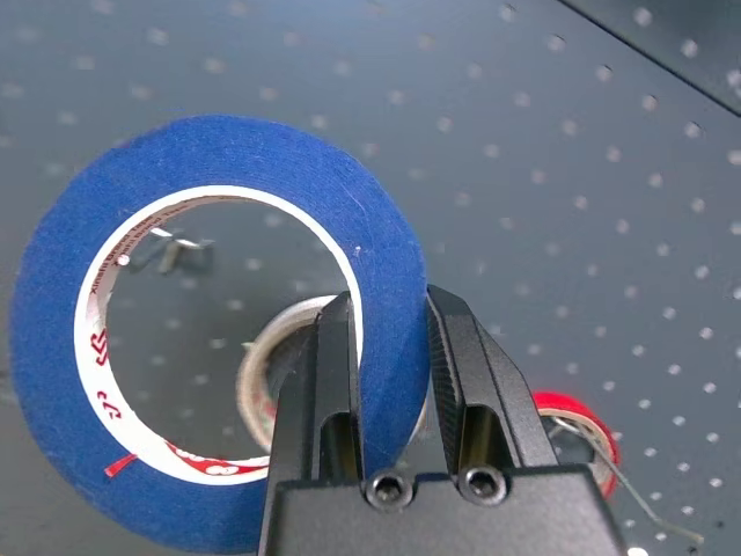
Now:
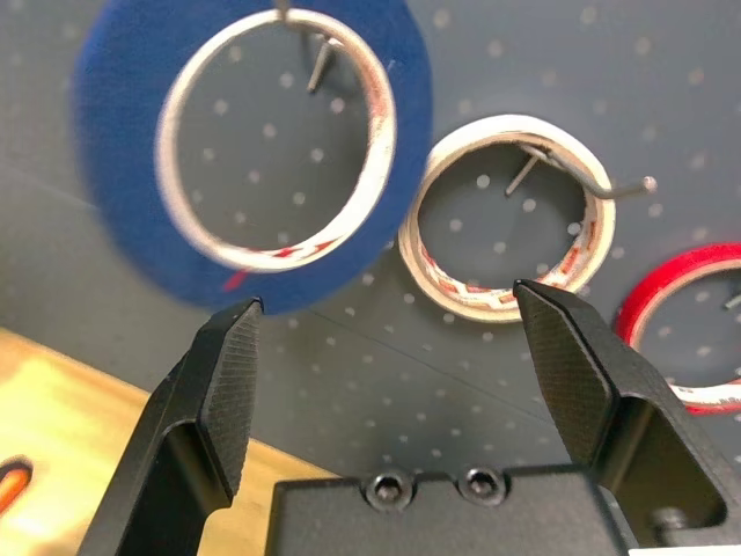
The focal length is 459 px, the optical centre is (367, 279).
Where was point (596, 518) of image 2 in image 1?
on the gripper
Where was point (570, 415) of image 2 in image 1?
on the gripper
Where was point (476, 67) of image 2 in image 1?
[292, 277]
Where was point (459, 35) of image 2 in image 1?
[275, 252]
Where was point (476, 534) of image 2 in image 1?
on the gripper
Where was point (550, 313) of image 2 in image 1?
on the gripper
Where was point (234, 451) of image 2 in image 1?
on the gripper
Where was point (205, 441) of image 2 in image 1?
on the gripper
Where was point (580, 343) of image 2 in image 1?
on the gripper
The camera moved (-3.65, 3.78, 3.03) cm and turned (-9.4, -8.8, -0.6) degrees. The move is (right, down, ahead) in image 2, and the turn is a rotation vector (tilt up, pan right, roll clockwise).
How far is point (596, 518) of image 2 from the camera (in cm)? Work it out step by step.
In image 1: it moves with the camera, so can't triangulate
Depth: about 5.8 cm
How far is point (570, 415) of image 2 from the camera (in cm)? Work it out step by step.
In image 1: it moves with the camera, so can't triangulate
Depth: about 9.4 cm
